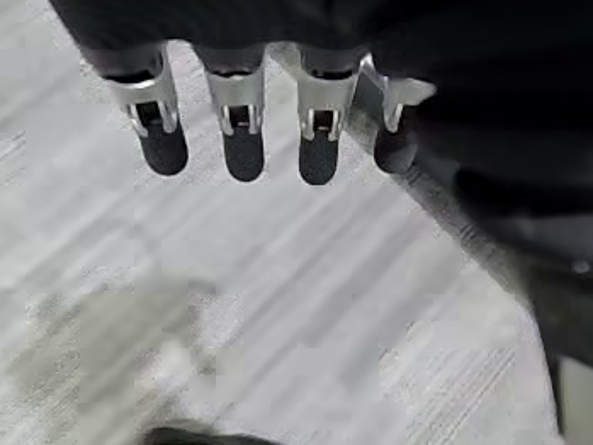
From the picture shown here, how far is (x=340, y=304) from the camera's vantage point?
24.10 inches

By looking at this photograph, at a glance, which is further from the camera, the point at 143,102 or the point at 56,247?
the point at 56,247

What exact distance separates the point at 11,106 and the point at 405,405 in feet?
1.819

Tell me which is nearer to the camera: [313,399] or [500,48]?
[500,48]

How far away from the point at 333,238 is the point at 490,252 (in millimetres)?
203

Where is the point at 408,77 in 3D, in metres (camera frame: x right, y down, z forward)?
(0.014, -0.018, 0.067)

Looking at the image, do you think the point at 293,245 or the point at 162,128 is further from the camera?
the point at 293,245

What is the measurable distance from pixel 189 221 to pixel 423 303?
293 millimetres

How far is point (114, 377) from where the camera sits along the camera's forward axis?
1.823 ft

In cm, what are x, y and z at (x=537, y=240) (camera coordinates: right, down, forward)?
(2.4, 0.2, 5.3)

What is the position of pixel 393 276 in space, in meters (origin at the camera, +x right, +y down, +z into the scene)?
(0.116, 0.065, 0.631)

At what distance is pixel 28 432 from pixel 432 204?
20.26 inches

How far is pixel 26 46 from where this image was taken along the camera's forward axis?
613 millimetres

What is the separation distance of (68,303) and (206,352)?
0.154 metres

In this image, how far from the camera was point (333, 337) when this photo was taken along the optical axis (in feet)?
1.978

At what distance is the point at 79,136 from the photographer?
23.69 inches

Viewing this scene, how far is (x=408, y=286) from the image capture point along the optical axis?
2.072 feet

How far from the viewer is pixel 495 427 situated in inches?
24.10

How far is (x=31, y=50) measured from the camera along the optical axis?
0.613 m

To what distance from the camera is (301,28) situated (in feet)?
0.263

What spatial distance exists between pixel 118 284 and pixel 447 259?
38.7cm

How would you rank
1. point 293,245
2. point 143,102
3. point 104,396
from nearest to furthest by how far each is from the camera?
point 143,102, point 104,396, point 293,245

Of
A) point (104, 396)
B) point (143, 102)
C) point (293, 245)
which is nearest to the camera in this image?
point (143, 102)
